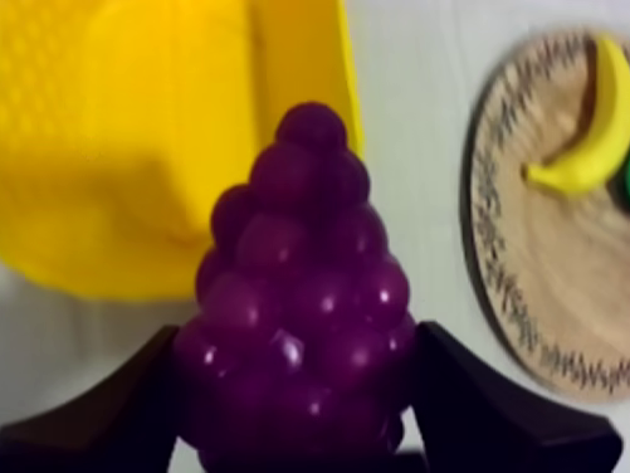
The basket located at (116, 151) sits 12.3 inches from the camera.
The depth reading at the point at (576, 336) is 14.0 inches.
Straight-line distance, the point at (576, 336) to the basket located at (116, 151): 15.1 inches.
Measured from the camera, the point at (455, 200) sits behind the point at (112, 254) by 2.5 inches.
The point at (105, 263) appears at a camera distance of 10.7 inches.
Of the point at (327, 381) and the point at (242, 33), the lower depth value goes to the point at (327, 381).
